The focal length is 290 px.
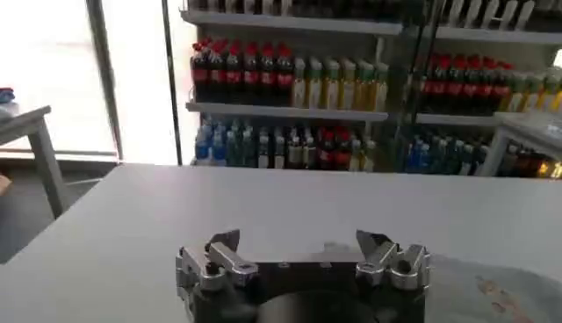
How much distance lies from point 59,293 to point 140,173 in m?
0.263

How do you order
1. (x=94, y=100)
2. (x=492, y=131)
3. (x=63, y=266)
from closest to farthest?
(x=63, y=266), (x=492, y=131), (x=94, y=100)

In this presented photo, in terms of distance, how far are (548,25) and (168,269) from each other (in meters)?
1.703

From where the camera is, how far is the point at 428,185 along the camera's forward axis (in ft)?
1.795

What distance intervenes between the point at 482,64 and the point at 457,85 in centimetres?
18.3

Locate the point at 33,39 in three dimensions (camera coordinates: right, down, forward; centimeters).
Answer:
(-151.1, -76.3, 175.5)

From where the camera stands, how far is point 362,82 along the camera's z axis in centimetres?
126.0

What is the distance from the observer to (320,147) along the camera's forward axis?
1362mm

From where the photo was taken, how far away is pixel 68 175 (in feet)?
6.905

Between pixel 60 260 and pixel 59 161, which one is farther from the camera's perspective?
pixel 59 161

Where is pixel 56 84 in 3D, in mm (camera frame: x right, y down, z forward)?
(-1465, -523, 1868)

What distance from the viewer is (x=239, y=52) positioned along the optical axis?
48.91 inches

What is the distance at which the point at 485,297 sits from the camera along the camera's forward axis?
0.318m

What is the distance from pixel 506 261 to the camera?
1.230 ft

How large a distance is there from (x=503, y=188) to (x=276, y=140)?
92.6 cm

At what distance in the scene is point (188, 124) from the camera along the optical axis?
191.6 cm

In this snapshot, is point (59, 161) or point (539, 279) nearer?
point (539, 279)

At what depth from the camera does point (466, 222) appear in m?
0.446

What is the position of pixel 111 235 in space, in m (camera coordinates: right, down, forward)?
(-0.221, 0.091, 0.373)

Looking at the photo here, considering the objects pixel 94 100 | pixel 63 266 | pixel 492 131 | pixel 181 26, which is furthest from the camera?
pixel 94 100

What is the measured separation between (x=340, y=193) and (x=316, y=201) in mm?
51

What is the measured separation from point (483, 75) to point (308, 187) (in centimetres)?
120.2

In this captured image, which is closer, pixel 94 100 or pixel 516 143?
pixel 516 143
